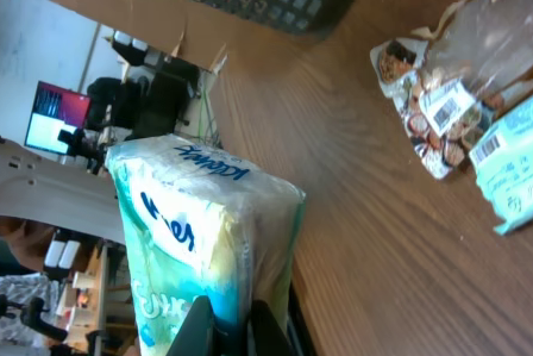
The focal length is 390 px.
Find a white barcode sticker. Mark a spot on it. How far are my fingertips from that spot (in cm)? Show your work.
Where the fingertips would meet: pixel (244, 318), depth ≈ 9.5 cm
White barcode sticker: pixel (447, 101), depth ≈ 30.9 cm
Ahead = object depth - fingertip depth = 30.9 - 9.5 = 21.4 cm
Right of the fingertips ≈ 16.4 cm
Down from the fingertips ≈ -9.5 cm
Distance = sqrt(ahead^2 + right^2 + down^2) = sqrt(21.4^2 + 16.4^2 + (-9.5)^2) = 28.6 cm
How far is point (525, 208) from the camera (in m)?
0.255
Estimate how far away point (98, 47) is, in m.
3.954
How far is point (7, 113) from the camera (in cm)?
404.1
